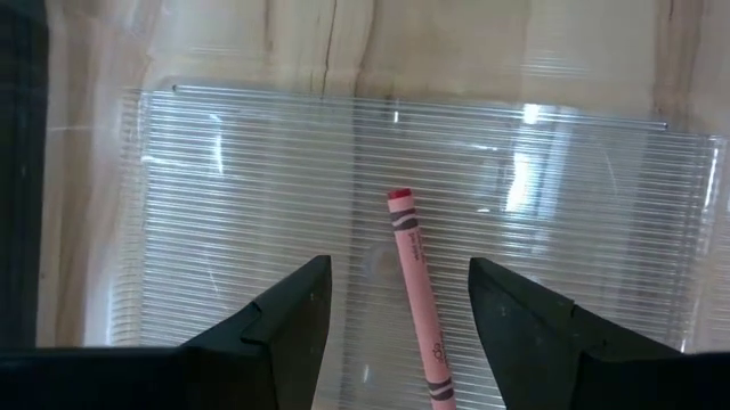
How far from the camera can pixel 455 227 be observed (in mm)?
134

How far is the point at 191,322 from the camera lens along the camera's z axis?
15.0 centimetres

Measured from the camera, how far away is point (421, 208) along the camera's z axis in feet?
0.444

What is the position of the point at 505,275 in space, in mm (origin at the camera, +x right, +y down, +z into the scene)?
(34, 17, 92)

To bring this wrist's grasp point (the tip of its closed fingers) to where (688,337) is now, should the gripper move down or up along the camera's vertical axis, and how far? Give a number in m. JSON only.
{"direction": "down", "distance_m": 0.026}

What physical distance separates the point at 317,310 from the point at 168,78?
117 mm

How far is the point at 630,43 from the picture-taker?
123 mm

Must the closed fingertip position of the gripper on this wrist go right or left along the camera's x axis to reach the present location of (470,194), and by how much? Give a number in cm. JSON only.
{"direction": "right", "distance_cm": 2.7}

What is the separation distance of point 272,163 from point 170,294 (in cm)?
6.9

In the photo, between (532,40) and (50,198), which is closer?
(532,40)

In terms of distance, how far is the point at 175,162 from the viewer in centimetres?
14.6

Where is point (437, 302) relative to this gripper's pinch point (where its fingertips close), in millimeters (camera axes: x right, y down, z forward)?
(16, 16, 28)

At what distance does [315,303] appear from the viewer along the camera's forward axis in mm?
82

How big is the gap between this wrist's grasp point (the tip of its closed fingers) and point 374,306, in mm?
37

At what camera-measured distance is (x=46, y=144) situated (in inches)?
5.97

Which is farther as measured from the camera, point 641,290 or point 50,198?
point 50,198

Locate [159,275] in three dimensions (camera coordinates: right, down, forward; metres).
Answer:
(-0.086, 0.027, 0.150)

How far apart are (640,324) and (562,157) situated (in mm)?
65

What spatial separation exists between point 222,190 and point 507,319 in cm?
11.2

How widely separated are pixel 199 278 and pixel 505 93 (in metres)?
0.136

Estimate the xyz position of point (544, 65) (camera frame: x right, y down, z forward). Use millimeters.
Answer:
(61, -49, 127)

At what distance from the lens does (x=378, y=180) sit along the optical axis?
0.136 meters

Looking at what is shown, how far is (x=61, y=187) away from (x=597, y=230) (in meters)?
0.210

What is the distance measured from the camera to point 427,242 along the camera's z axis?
136mm

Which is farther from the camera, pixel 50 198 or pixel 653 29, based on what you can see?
pixel 50 198
